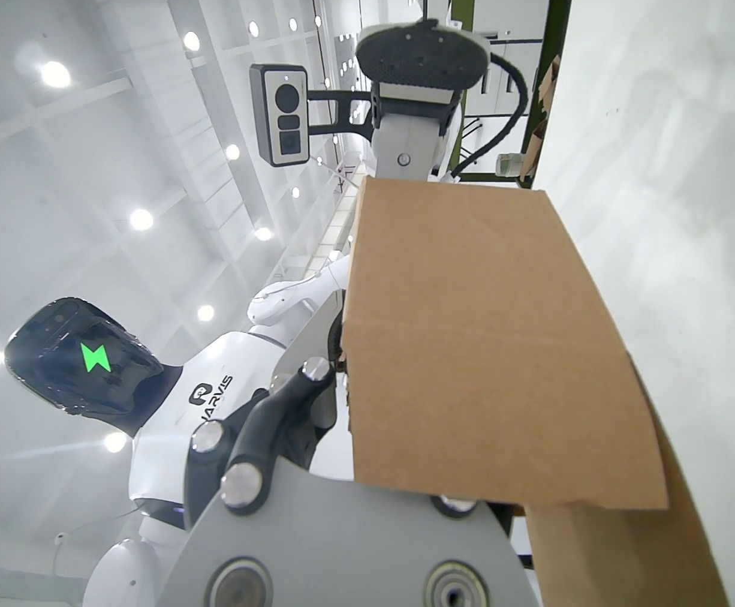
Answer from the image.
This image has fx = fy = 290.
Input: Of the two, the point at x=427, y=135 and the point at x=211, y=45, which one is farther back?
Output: The point at x=211, y=45.
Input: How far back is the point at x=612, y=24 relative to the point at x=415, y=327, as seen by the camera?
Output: 0.20 meters.
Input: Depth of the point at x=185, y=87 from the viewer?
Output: 3.58 meters.
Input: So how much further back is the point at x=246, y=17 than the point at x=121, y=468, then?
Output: 0.61 meters.
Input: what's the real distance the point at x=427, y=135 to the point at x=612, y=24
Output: 0.33 meters.
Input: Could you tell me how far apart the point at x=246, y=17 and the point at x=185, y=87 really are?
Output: 1.61 meters.
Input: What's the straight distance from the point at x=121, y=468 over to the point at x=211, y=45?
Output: 5.64 meters.
